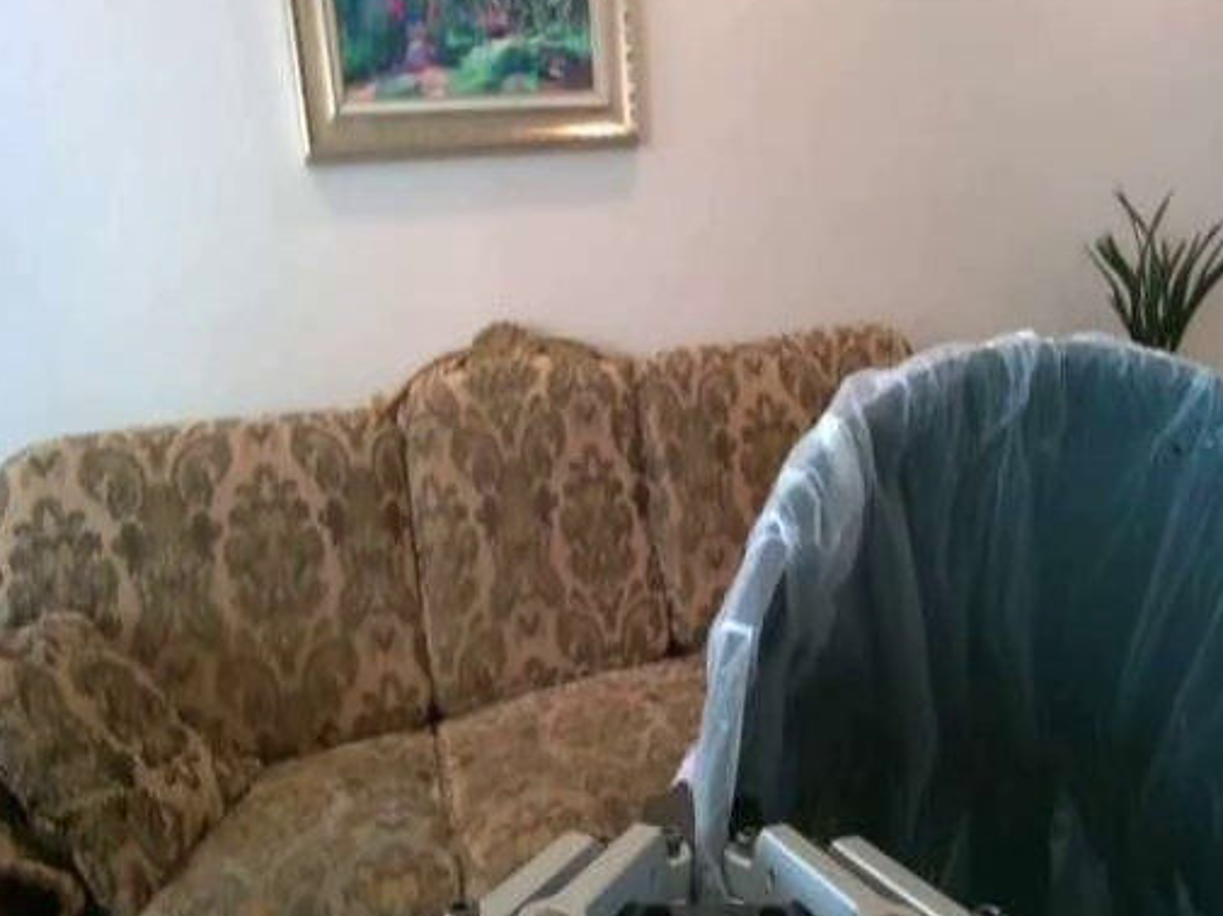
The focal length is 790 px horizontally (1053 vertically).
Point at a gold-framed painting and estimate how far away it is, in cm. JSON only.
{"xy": [422, 59], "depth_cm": 181.5}
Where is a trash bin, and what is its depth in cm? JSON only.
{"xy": [1069, 628], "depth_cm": 27.0}
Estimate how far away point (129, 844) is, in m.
1.10
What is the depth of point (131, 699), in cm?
124.6
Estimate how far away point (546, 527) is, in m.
1.69
